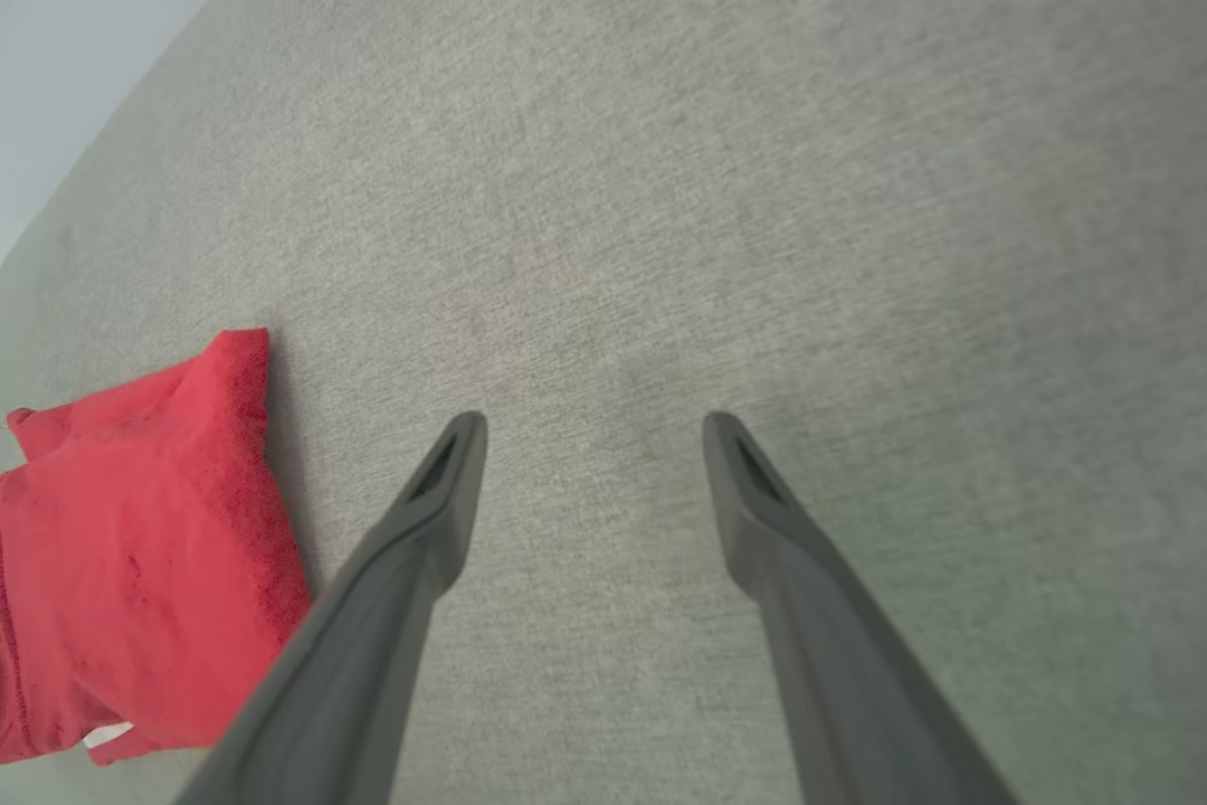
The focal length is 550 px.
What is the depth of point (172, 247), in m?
0.272
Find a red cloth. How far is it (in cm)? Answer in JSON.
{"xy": [143, 594], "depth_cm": 20.7}
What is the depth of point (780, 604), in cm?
7.2
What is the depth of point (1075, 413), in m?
0.103
